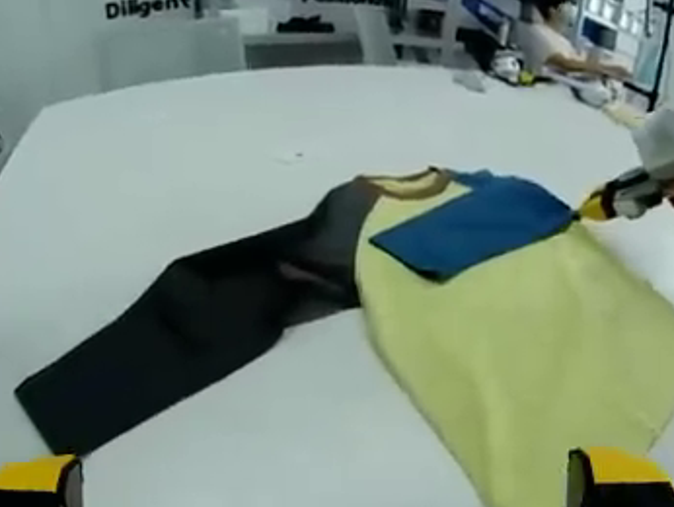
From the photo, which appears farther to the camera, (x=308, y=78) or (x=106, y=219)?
(x=308, y=78)

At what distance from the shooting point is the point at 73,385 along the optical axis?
0.806 ft

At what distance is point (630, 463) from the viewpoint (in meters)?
0.079

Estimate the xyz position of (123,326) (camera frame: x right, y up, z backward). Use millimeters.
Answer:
(-170, -57, -296)

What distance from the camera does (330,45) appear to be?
217.5 cm

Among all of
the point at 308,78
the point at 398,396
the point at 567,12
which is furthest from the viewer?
the point at 567,12

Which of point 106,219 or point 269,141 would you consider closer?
point 106,219

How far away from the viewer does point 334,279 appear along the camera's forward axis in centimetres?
35.4

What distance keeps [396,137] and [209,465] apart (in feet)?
1.913

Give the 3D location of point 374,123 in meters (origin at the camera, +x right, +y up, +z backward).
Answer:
(0.069, 0.233, -0.717)

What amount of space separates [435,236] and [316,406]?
234mm

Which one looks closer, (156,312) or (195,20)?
(156,312)

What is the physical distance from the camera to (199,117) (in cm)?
70.4

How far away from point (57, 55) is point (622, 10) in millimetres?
4990

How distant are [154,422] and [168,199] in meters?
0.296

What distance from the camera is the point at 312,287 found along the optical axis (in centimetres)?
34.4

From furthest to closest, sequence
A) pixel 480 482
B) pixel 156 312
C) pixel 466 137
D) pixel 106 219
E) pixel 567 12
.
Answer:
pixel 567 12 → pixel 466 137 → pixel 106 219 → pixel 156 312 → pixel 480 482

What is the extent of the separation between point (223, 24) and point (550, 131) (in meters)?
0.956

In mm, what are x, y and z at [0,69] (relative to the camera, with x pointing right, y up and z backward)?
(-1923, 1113, -1623)

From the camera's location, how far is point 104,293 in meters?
0.328

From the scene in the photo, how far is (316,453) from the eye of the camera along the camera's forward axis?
235mm

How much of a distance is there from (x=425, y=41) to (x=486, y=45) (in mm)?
535

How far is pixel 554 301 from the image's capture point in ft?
1.197
